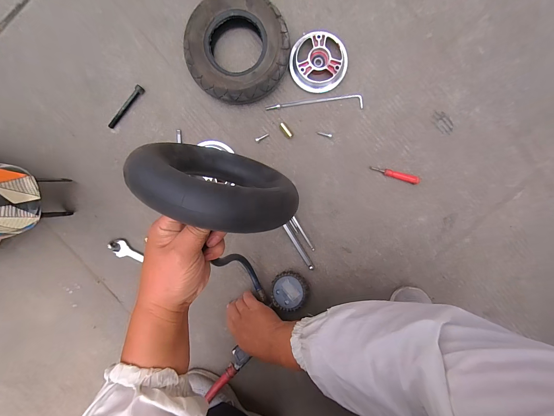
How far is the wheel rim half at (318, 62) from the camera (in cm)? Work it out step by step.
Edges: (318, 30), (318, 93)
Real size across the line of sight ≈ 11.4 cm
Apparent size = 93 - 30 = 63 px
Focal length ≈ 250 px
Depth = focal length × real size / apparent size = 250 × 11.4 / 63 = 45.2 cm
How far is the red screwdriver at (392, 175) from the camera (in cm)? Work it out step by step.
Edges: (369, 167), (420, 182)
Real size across the line of sight ≈ 9.8 cm
Apparent size = √((420 - 369)² + (182 - 167)²) = 53 px
Depth = focal length × real size / apparent size = 250 × 9.8 / 53 = 46.2 cm
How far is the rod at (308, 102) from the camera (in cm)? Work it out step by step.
Edges: (265, 107), (363, 105)
Real size across the line of sight ≈ 18.4 cm
Apparent size = √((363 - 265)² + (107 - 105)²) = 98 px
Depth = focal length × real size / apparent size = 250 × 18.4 / 98 = 46.9 cm
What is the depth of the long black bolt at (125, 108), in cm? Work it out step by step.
Edges: (141, 86), (111, 129)
Real size across the line of sight ≈ 10.0 cm
Apparent size = √((141 - 111)² + (129 - 86)²) = 52 px
Depth = focal length × real size / apparent size = 250 × 10.0 / 52 = 48.1 cm
